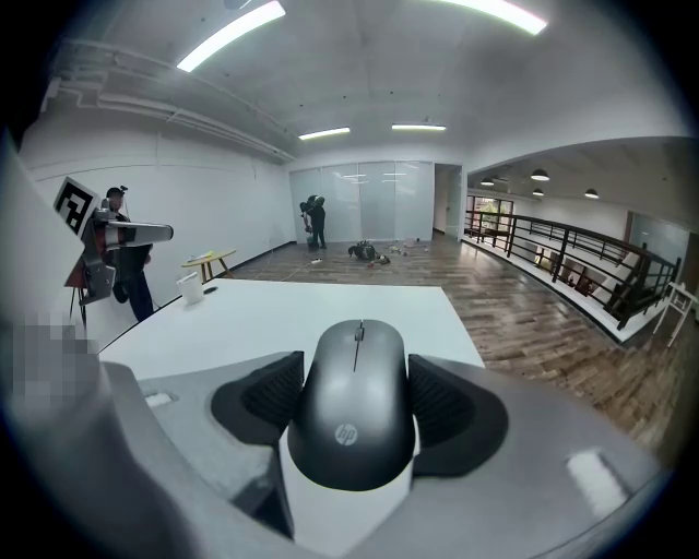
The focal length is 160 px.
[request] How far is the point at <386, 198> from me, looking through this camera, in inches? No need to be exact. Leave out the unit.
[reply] 161
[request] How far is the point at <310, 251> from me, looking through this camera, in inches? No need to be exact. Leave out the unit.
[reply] 151
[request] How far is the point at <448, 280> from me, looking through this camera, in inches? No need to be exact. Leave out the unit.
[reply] 81
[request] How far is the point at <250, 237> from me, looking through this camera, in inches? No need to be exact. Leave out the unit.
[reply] 129
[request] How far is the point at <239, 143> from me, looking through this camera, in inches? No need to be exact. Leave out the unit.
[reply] 97
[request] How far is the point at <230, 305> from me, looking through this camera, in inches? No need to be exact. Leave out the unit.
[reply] 15
